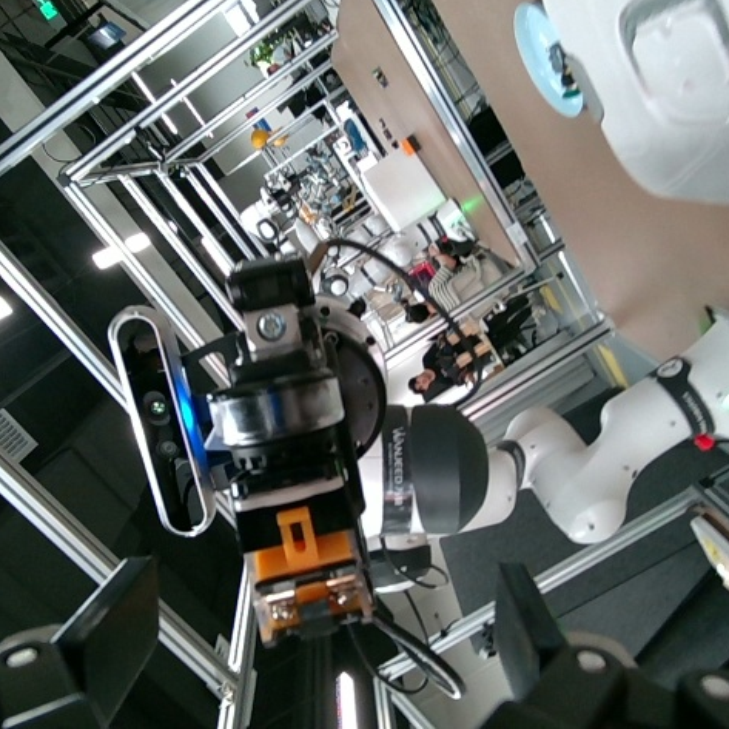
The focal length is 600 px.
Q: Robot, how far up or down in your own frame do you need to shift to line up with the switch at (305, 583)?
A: 1.1 centimeters down
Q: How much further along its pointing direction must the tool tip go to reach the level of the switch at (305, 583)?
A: 1.9 centimeters
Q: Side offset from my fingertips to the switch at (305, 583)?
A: 0.9 centimeters left
